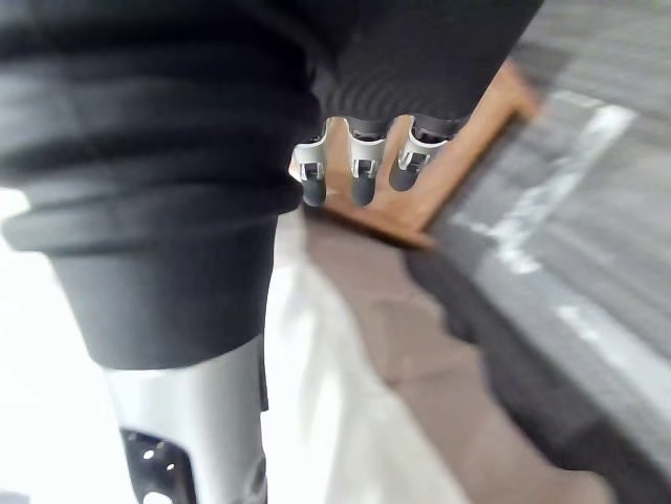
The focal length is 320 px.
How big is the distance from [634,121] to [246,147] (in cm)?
70.4

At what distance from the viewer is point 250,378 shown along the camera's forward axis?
6.9 centimetres

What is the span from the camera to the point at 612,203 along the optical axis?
1.649 feet

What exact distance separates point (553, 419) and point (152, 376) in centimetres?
63.9

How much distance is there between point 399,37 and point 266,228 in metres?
0.05

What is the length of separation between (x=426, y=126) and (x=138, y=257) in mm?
102

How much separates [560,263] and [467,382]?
0.25 meters

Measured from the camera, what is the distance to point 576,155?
0.53 meters

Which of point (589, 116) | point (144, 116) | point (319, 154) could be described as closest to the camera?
point (144, 116)

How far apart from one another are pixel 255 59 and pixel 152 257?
3.6cm

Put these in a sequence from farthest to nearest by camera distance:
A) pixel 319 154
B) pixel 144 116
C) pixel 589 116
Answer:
pixel 589 116 → pixel 319 154 → pixel 144 116

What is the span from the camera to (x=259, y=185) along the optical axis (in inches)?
2.31

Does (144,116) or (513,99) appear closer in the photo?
(144,116)

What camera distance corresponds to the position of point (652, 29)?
0.49 meters

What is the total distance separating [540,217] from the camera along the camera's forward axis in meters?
0.54

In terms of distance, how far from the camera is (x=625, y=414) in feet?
1.56

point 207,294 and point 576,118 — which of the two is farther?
point 576,118

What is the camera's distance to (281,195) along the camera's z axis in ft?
0.21

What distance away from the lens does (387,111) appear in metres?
0.09

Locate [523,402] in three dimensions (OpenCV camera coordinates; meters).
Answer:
(0.323, 0.229, 0.522)

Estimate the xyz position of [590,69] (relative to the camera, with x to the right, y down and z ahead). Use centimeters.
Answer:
(44.2, -32.7, 52.5)

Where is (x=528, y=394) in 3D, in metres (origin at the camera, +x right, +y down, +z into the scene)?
(0.331, 0.214, 0.521)

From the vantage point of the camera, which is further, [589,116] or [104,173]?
[589,116]
